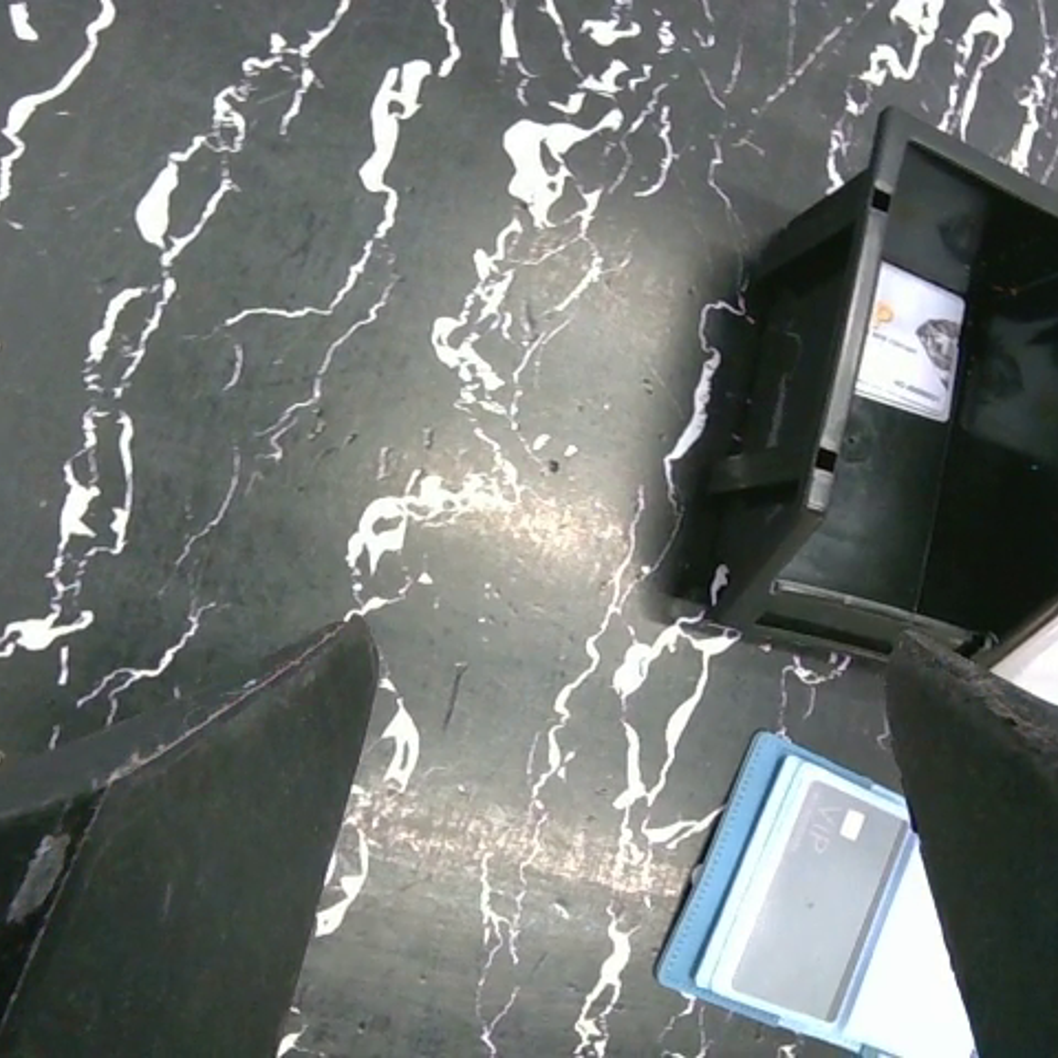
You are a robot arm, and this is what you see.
### Work out how long the thin silver-grey plastic card at (812, 931) is. No need to be exact.
Approximately 86 millimeters.

